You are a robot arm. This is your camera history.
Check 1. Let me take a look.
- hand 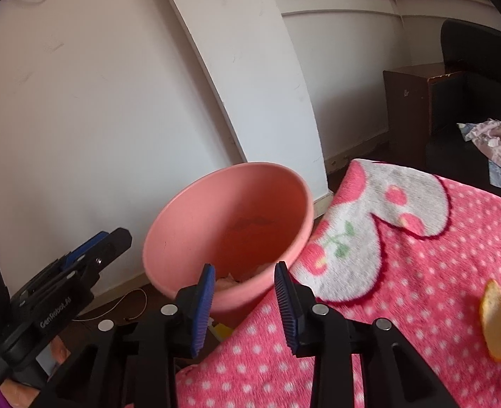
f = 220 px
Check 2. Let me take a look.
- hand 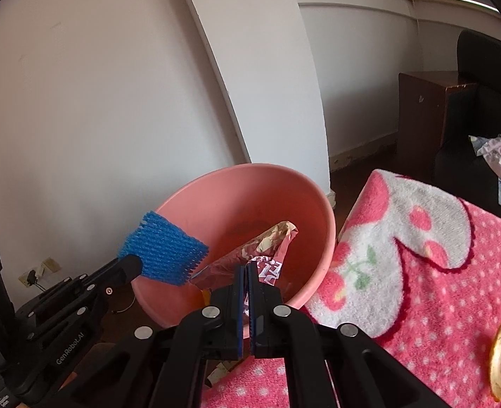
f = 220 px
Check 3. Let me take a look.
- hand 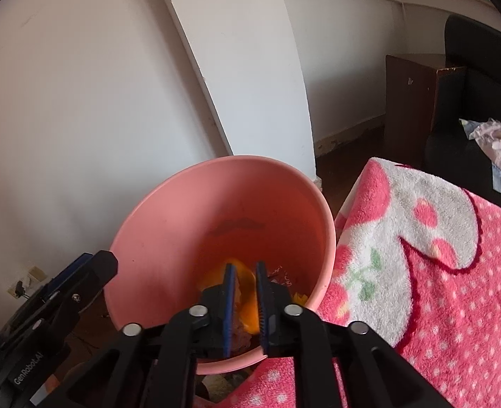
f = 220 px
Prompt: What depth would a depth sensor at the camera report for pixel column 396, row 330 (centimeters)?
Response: 11.2 centimetres

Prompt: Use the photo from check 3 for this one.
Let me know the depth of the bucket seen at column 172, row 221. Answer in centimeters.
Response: 27.8 centimetres

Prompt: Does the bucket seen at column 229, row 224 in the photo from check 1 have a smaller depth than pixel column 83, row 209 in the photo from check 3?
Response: Yes

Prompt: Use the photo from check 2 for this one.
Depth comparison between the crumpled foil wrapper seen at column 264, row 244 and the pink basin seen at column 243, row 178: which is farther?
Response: The pink basin

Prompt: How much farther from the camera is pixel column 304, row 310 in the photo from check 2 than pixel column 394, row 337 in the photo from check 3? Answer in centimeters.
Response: 4.7 centimetres

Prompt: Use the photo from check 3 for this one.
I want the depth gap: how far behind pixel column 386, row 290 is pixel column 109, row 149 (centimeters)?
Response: 41.4 centimetres

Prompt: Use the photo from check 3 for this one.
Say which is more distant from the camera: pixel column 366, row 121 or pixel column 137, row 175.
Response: Pixel column 366, row 121

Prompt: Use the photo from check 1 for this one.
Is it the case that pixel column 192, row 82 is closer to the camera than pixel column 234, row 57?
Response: No

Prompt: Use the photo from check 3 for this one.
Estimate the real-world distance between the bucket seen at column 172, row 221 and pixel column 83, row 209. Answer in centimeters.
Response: 60.0 centimetres

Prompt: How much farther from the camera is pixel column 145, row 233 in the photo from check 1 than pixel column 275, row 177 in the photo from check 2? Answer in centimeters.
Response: 55.1 centimetres

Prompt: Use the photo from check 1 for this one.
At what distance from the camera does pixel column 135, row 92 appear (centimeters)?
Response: 55.6 centimetres

